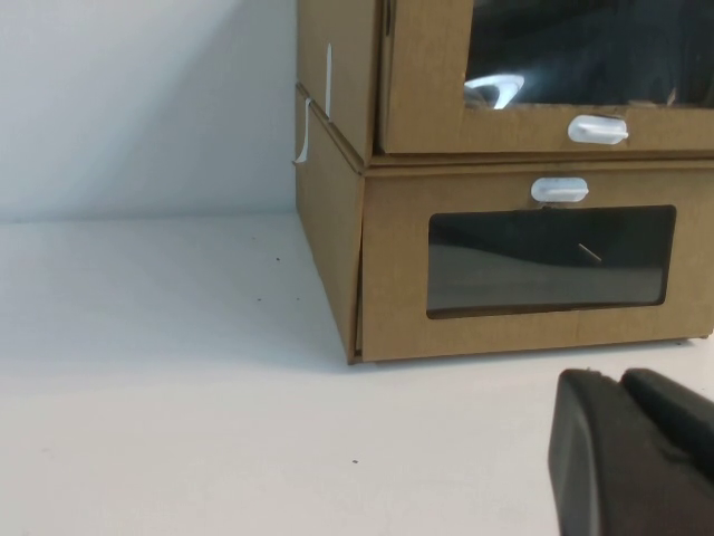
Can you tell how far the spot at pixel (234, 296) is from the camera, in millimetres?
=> Approximately 584 mm.
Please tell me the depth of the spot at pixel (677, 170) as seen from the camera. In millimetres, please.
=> It's about 464 mm away.
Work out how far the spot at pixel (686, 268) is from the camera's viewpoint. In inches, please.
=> Close to 19.7 in.
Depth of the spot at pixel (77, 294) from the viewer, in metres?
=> Close to 0.581 m.
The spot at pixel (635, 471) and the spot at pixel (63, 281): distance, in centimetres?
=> Straight line: 59.6 cm.
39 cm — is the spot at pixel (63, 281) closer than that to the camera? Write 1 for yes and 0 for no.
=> 0
